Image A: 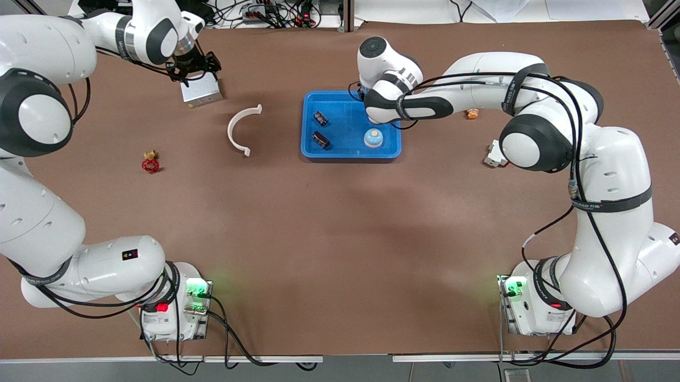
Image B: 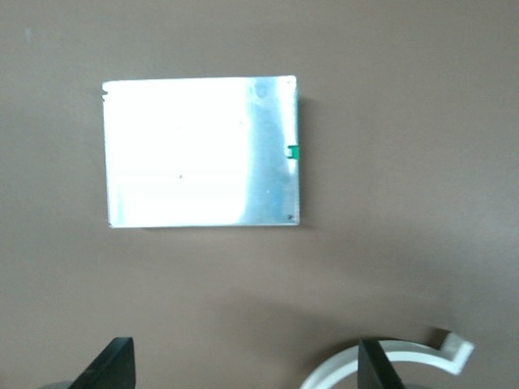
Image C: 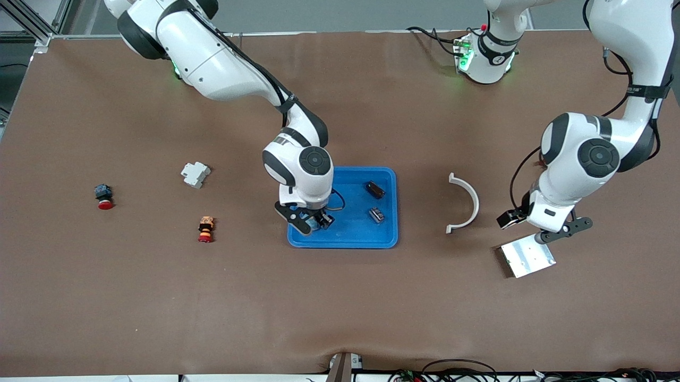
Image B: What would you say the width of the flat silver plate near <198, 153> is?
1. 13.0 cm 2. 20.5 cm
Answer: 1. 13.0 cm
